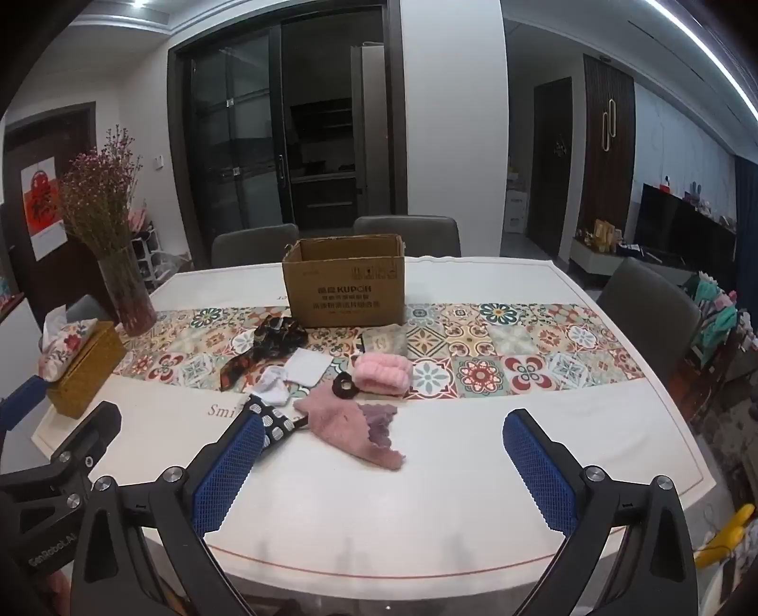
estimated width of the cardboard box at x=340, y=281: 22.8 centimeters.
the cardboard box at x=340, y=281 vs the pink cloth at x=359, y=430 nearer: The pink cloth.
